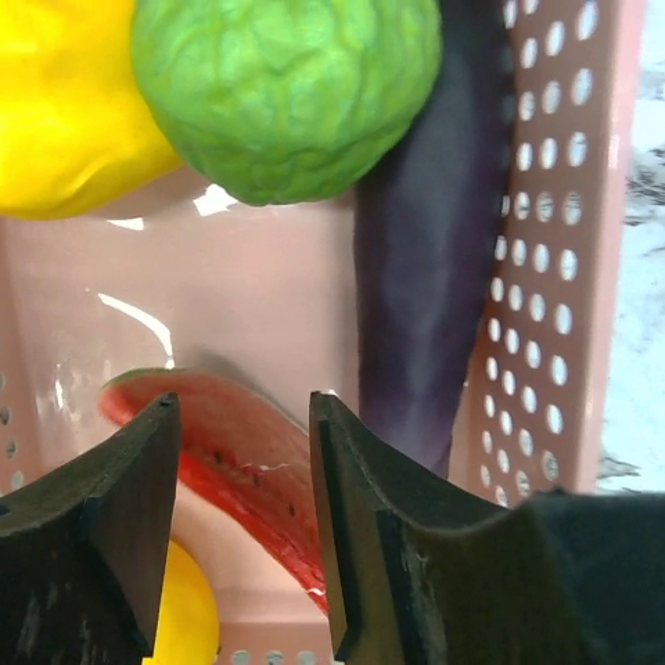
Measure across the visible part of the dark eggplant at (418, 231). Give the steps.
Real size ≈ 4.5 cm
Endpoints: (354, 223), (495, 241)
Size in the image = sqrt((495 - 354)^2 + (241 - 223)^2) = 142 px
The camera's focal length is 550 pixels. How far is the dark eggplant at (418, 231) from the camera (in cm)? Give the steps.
Distance = focal length * real size / size in the image = 550 * 4.5 / 142 = 17.4 cm
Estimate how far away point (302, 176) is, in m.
0.130
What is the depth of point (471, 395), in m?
0.223
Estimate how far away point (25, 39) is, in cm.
14.1
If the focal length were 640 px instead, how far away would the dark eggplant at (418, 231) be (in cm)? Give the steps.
Distance = focal length * real size / size in the image = 640 * 4.5 / 142 = 20.3 cm
